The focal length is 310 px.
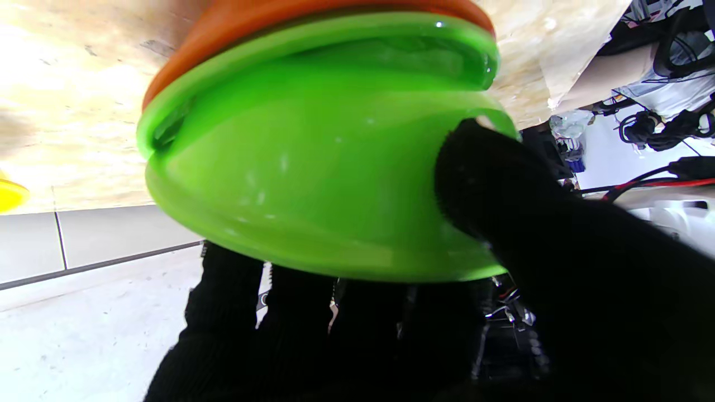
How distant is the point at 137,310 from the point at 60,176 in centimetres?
31.6

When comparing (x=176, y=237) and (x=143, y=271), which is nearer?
(x=143, y=271)

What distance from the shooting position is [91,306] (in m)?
0.474

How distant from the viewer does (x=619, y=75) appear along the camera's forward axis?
3.736 ft

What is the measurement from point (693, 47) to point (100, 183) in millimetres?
1584

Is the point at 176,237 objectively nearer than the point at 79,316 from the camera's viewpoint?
No

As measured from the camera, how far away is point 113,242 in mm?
515

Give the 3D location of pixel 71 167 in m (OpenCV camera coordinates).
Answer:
(-0.275, -0.032, 0.304)

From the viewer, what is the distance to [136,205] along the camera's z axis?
54.4 centimetres

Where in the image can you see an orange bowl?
[298, 10]

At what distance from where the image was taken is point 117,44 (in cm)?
15.7

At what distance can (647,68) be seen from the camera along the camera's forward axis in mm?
1057

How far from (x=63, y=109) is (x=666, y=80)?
5.238 ft

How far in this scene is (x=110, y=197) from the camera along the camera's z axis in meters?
0.455

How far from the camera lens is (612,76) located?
45.74 inches

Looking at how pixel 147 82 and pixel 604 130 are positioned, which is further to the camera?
pixel 604 130

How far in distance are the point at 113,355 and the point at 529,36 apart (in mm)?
703

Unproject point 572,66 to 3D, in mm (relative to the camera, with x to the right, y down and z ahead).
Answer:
(284, -165, 375)
